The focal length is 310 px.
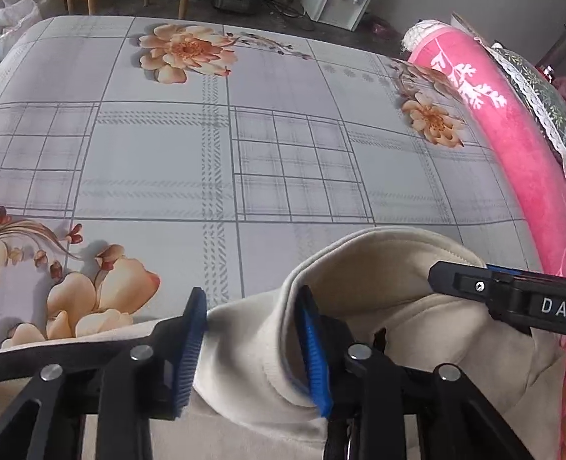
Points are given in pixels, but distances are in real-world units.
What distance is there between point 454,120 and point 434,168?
0.112 metres

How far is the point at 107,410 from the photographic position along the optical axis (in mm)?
49

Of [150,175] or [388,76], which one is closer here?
[150,175]

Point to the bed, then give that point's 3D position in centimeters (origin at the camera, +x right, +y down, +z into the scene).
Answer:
(160,163), at (-7.8, -4.3, 18.2)

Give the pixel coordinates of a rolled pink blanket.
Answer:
(513, 152)

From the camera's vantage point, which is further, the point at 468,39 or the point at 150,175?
the point at 468,39

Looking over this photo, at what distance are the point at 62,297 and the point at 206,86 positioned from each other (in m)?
0.189

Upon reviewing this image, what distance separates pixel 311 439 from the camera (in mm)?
130

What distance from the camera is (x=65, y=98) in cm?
17.7

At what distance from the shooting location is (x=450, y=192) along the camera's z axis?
265mm

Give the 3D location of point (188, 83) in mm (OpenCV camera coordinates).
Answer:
(-75, -120, 220)

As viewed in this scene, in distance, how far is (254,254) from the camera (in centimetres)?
17.7

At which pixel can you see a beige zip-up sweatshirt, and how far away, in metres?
[249,441], 0.124 metres

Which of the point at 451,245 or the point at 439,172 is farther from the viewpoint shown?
the point at 439,172

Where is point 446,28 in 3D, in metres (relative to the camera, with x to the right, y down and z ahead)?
(0.350, -0.405, 0.461)

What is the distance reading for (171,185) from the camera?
17.8 centimetres

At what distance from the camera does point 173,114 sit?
20.2cm

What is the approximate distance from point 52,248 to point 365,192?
0.216 meters

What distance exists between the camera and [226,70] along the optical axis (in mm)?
240

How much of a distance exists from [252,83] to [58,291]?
21.8cm
